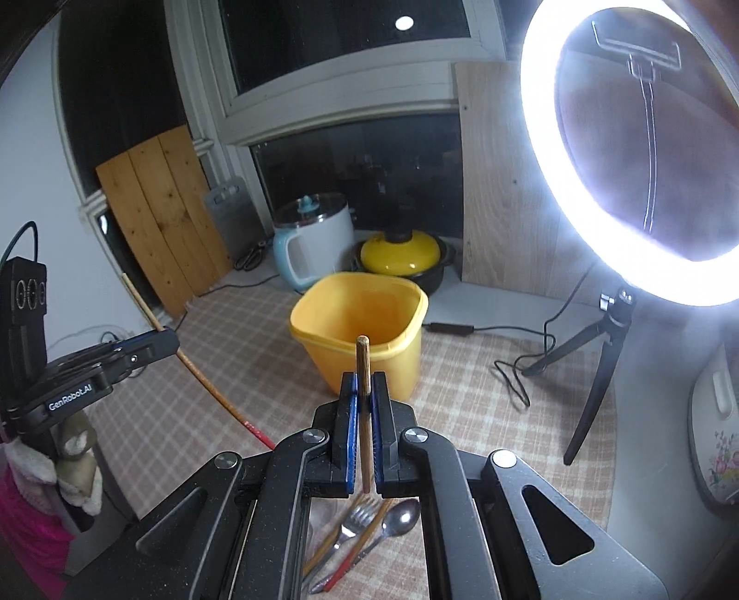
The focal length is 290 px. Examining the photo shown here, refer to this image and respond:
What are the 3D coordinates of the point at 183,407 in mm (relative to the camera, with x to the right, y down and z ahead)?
(-319, 177, 405)

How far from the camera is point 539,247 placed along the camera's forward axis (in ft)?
1.369

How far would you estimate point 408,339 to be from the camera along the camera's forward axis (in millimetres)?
268

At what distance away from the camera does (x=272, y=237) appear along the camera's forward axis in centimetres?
83.0

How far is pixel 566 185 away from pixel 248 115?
69.7cm

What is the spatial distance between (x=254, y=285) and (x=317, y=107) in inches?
17.24

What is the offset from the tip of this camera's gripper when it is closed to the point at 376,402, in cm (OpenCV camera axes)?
(0.3, -0.3, -3.4)

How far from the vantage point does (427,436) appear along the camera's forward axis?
0.074 meters

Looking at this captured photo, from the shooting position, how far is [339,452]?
0.070 meters

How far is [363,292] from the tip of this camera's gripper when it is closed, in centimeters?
24.3

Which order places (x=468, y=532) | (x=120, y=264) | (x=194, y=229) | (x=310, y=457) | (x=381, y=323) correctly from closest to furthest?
(x=468, y=532)
(x=310, y=457)
(x=381, y=323)
(x=120, y=264)
(x=194, y=229)

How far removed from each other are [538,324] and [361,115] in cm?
51.4

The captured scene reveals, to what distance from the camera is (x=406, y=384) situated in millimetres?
326

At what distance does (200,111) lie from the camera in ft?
1.798

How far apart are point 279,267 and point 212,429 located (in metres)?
0.327

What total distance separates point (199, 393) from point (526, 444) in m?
0.512

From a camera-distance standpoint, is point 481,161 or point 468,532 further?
point 481,161

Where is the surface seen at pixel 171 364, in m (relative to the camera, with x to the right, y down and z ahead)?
(-0.408, 0.122, 0.492)

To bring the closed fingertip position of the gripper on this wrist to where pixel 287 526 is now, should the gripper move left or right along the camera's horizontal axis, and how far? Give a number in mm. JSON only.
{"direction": "left", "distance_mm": 16}

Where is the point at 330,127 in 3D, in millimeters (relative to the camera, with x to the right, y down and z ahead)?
(-78, -415, 562)

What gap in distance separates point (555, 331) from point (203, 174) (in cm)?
86.9

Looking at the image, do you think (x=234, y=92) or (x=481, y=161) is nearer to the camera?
(x=481, y=161)

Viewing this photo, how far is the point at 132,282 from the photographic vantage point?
0.542 metres

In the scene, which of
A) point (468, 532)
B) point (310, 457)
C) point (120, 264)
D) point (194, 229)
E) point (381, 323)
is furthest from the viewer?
point (194, 229)

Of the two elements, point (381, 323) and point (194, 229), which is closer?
point (381, 323)

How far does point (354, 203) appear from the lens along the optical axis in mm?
684

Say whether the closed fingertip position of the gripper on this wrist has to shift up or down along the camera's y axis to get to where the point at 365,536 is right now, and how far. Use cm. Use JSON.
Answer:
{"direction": "down", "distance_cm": 20.9}
